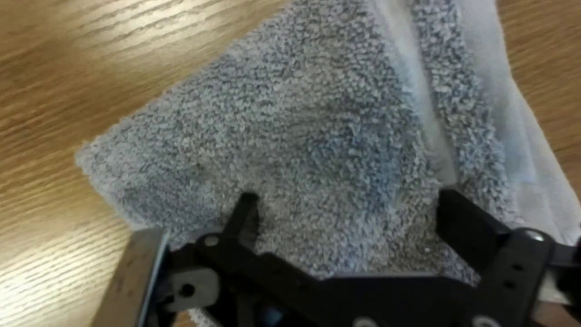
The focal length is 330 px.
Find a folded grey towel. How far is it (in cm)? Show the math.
Position in the image: (295, 113)
Opposite edges: (91, 142), (546, 142)
Apparent size = 546 - 91 = 455 px
True size ≈ 20.7 cm
Depth = focal length × true size / apparent size = 330 × 20.7 / 455 = 15.0 cm
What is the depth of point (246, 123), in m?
0.14
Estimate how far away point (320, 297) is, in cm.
8.0
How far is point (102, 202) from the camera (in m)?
0.16
